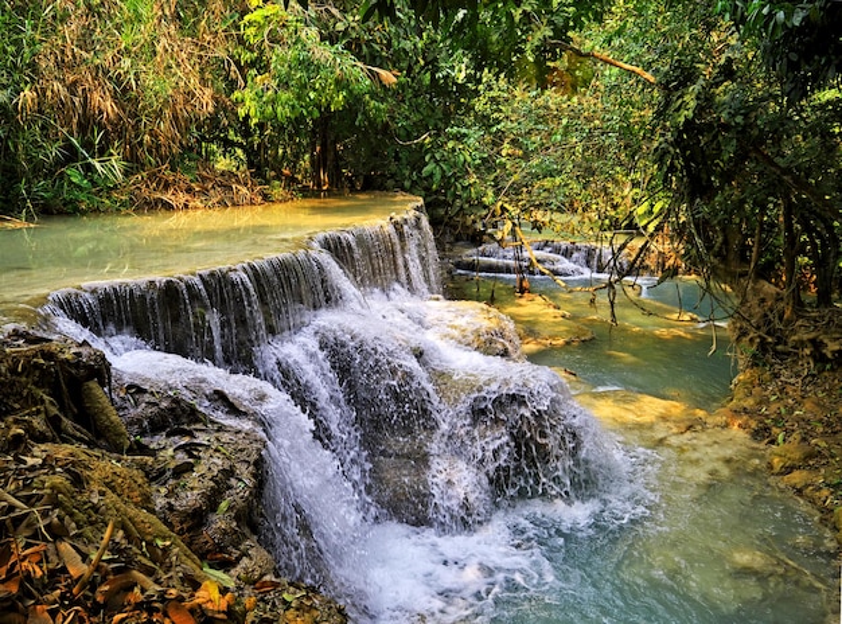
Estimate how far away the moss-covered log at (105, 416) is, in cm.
288.7
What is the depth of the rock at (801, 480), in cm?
560.5
